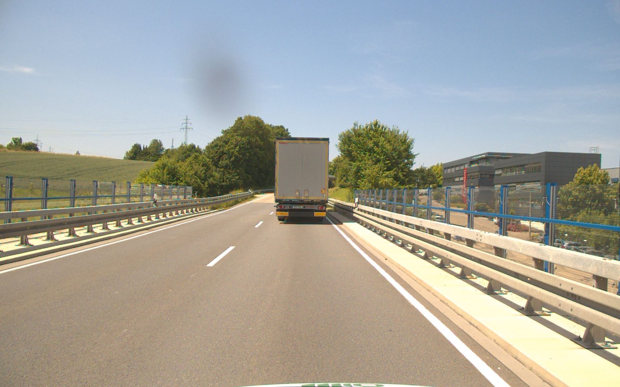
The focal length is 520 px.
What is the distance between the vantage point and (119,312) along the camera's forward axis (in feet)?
21.3

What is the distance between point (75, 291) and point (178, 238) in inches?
350

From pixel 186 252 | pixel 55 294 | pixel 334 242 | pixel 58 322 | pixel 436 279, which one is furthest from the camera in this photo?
pixel 334 242

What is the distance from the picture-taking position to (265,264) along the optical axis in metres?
10.9

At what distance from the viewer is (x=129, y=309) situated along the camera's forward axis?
6649 mm

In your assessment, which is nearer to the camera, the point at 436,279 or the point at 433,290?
the point at 433,290

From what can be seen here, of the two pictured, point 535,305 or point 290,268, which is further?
point 290,268

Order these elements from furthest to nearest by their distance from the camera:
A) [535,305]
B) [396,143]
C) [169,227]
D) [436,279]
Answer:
[396,143], [169,227], [436,279], [535,305]

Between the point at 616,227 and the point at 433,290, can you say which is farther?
the point at 433,290

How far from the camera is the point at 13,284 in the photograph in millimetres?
8168

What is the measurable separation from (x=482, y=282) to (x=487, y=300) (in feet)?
4.82

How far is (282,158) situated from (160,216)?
662cm

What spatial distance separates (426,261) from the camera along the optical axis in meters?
11.0

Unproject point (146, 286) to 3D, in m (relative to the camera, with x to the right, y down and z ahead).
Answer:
(-2.64, 1.44, 8.17)

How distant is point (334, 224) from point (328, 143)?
11.9 ft

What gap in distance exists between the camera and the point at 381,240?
15840 mm

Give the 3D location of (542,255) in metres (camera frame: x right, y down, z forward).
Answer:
(2.73, 0.75, 6.27)

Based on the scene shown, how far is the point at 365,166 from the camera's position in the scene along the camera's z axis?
176ft

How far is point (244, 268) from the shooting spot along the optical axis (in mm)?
10277

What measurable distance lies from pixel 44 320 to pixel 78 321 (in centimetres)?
37

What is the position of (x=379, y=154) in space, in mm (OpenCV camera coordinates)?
(6717, -3588, 54562)

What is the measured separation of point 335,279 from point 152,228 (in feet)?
43.8

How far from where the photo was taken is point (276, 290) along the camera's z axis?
805cm
